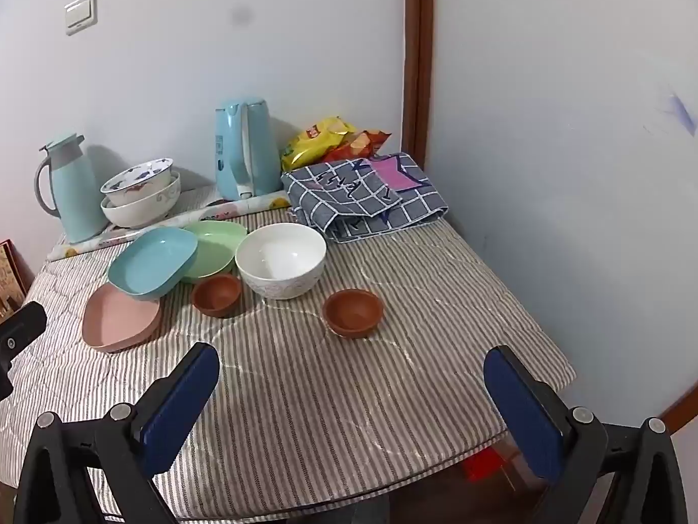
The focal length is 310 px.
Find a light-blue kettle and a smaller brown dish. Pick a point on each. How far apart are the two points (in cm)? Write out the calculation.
Light-blue kettle: at (248, 163), depth ≈ 55.6 cm
Smaller brown dish: at (352, 312), depth ≈ 38.3 cm
Offset in the image plane ≈ 31.7 cm
Depth offset = 55.6 − 38.3 = 17.3 cm
Distance = √(offset in the image plane² + depth offset²) = √(31.7² + 17.3²) = 36.1 cm
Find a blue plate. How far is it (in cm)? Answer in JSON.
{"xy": [158, 257], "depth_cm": 42.0}
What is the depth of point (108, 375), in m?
0.292
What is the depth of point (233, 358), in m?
0.335
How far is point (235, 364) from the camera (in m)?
0.328
